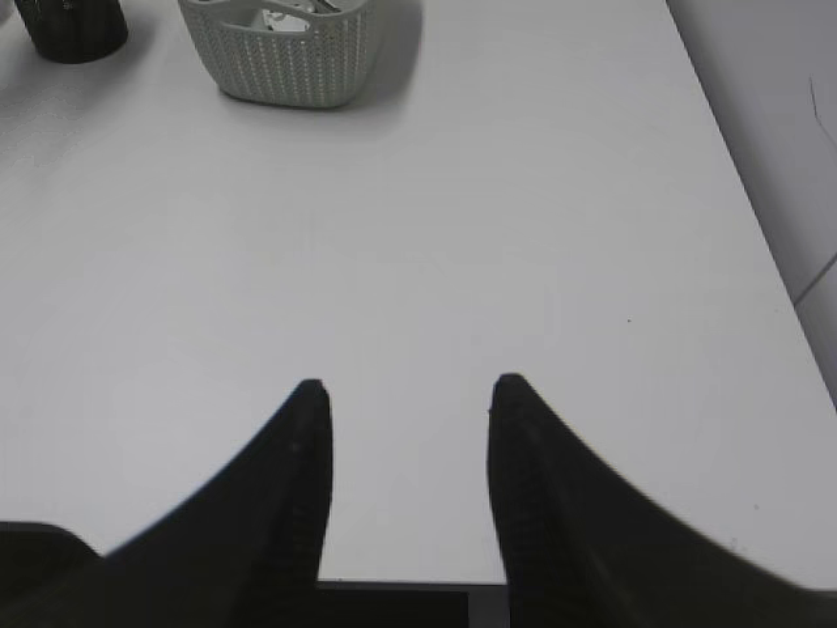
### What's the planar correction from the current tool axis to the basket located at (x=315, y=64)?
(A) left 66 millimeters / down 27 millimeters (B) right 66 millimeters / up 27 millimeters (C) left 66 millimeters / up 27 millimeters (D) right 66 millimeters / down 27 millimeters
(C)

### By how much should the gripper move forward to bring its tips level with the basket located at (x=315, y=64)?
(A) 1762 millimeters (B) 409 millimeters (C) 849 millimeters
(B)

